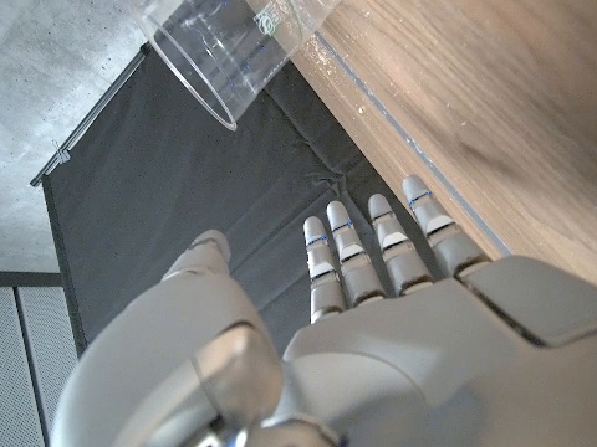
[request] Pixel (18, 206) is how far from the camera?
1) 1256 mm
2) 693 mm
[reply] 1)
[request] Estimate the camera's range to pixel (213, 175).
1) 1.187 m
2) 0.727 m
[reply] 2)
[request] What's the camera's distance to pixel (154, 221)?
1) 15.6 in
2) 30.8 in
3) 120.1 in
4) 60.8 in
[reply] 2)
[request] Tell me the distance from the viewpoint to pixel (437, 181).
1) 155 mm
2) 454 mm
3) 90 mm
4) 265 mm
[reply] 4)
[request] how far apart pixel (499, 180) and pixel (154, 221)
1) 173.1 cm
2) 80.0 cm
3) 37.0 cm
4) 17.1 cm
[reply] 2)
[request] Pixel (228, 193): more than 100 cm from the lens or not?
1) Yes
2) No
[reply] 2)
